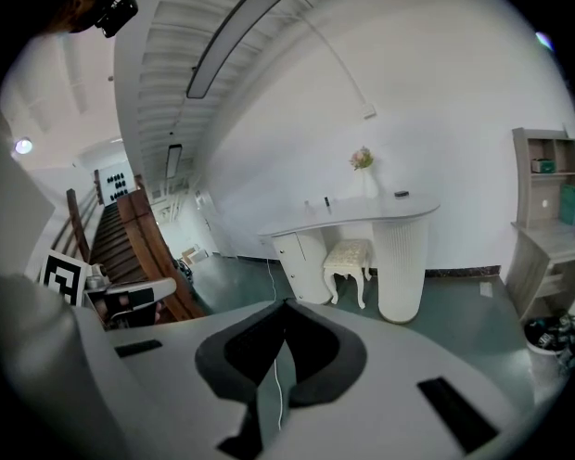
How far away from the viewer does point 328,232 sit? 1250mm
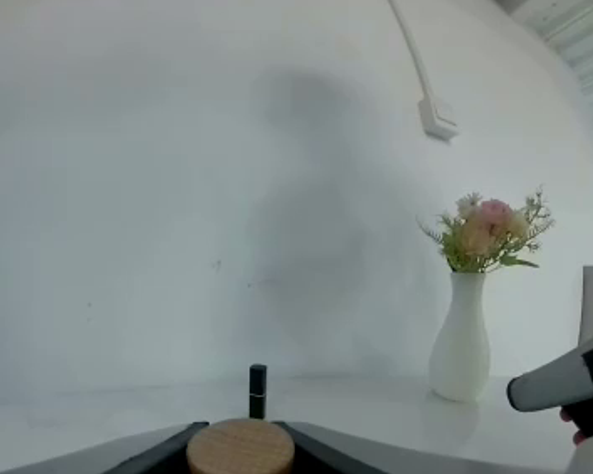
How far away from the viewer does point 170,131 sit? 433mm
